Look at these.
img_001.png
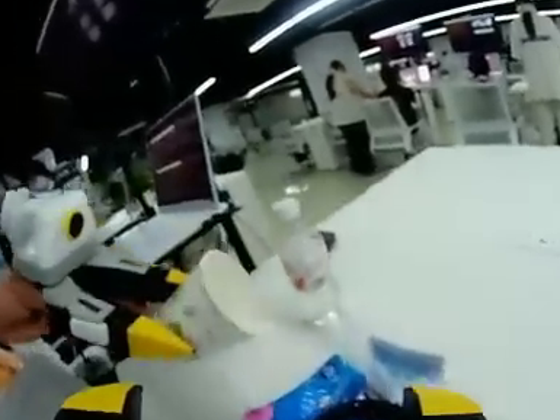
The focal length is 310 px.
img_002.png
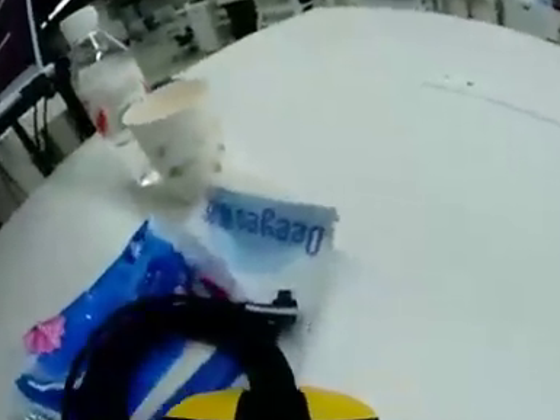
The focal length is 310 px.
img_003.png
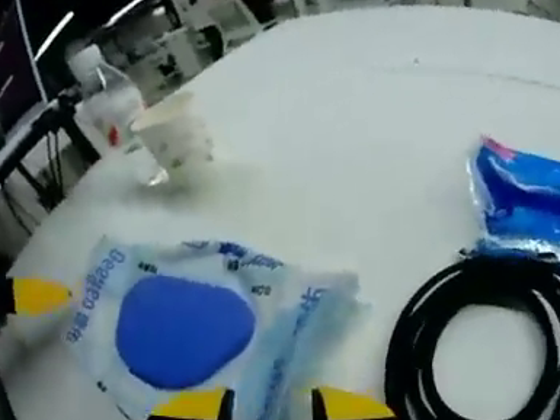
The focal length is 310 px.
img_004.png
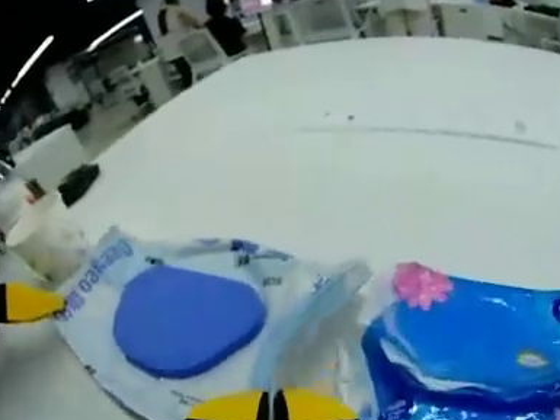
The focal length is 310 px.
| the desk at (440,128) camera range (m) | 0.29 |
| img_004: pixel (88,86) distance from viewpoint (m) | 3.91 |
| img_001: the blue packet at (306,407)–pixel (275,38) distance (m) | 5.47 |
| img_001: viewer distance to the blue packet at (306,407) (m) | 0.26 |
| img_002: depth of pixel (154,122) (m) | 0.18 |
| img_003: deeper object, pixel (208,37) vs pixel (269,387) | pixel (208,37) |
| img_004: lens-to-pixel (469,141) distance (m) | 0.26 |
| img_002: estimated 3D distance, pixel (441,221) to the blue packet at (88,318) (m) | 0.23 |
